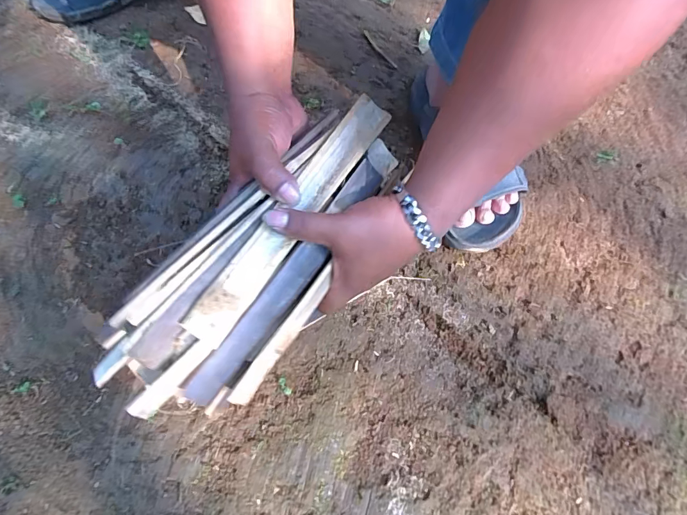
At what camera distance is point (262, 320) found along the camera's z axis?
32.1 centimetres

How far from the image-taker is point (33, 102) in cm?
57.5

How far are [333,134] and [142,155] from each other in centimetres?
33.9

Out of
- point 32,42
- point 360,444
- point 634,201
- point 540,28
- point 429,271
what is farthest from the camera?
point 32,42

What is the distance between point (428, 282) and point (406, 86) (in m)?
0.324

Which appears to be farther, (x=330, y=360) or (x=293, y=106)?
(x=330, y=360)

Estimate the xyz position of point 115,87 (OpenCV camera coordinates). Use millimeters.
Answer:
(-349, -259, 600)

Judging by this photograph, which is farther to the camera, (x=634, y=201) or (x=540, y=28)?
(x=634, y=201)

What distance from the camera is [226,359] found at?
313 mm

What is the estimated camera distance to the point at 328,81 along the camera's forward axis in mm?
609

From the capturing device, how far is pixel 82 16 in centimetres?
64.1

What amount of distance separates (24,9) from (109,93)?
24.8 cm

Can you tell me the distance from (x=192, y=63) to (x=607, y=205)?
2.081 feet

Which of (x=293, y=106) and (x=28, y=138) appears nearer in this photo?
(x=293, y=106)

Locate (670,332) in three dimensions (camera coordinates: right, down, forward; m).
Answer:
(0.371, 0.085, 0.453)

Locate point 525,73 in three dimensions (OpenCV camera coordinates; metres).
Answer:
(0.107, -0.108, 0.234)

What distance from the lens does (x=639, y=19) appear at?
0.680 ft

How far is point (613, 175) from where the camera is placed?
549 mm

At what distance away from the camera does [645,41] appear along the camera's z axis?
0.703 ft

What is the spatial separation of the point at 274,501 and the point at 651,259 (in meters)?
0.513

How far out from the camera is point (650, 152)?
22.23 inches

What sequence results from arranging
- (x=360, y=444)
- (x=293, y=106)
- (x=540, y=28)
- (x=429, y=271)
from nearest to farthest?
1. (x=540, y=28)
2. (x=293, y=106)
3. (x=360, y=444)
4. (x=429, y=271)

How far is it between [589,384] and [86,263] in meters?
0.591
